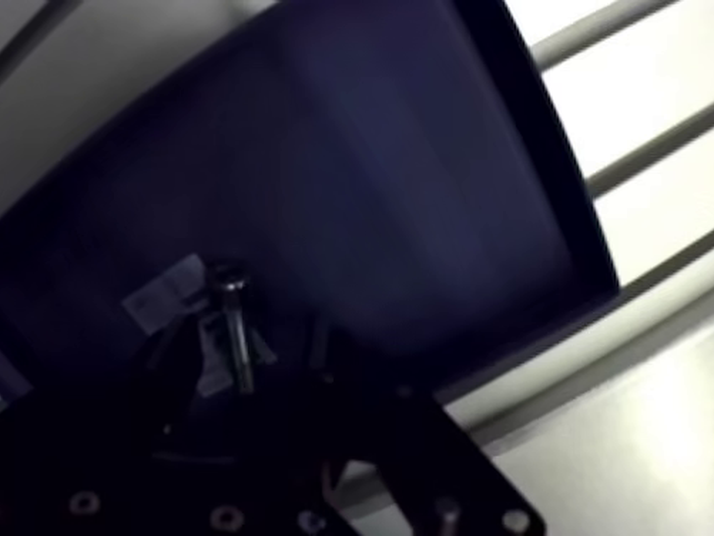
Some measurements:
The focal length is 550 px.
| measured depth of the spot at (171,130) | 15.7 centimetres |
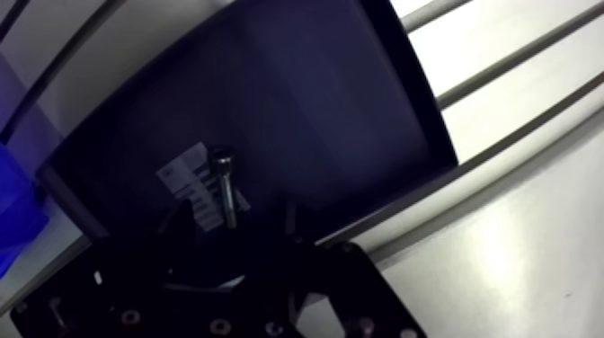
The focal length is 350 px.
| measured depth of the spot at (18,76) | 16.0 centimetres |
